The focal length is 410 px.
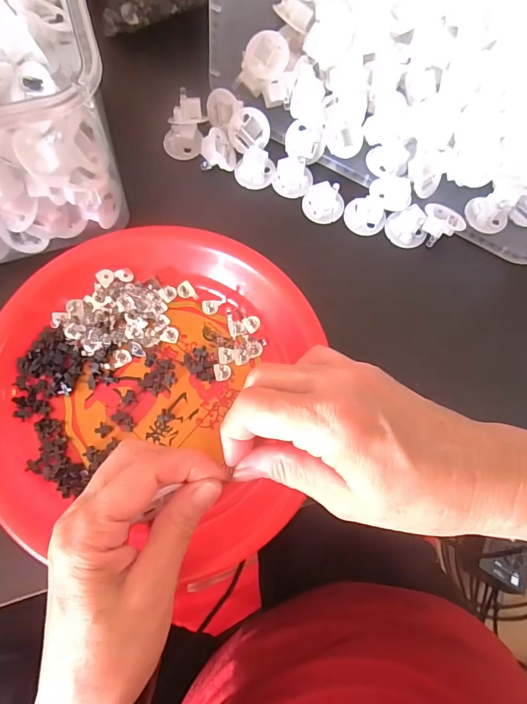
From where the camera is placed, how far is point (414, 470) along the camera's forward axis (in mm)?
167

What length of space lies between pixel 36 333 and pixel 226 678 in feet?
0.98

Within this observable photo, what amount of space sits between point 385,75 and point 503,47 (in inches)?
3.14

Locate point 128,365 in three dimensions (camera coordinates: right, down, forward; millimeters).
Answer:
(-97, 9, 296)

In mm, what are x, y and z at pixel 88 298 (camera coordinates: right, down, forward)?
(-128, -39, 304)

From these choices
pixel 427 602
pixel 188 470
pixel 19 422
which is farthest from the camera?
pixel 427 602

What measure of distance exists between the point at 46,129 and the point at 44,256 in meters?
0.11

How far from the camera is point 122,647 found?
0.559 ft

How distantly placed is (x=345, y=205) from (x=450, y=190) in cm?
8.3

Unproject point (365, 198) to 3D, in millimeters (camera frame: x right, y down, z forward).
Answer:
(80, -120, 326)

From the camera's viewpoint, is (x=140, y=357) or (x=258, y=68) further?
(x=258, y=68)

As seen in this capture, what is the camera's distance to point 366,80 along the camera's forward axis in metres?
0.33

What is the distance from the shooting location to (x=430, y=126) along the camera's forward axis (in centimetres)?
32.9

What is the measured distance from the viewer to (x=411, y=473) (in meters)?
0.17

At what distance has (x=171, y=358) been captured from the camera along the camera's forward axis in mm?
296

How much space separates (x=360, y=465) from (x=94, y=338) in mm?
209

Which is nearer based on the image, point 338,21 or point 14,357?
point 14,357

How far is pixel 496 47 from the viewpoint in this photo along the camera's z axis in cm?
29.5

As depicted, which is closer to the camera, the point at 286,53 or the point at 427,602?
the point at 286,53

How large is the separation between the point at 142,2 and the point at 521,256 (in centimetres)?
37.6

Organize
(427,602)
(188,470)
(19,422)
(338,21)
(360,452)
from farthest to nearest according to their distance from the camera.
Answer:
(427,602)
(338,21)
(19,422)
(188,470)
(360,452)

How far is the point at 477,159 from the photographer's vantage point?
0.32 metres

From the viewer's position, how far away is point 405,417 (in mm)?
176
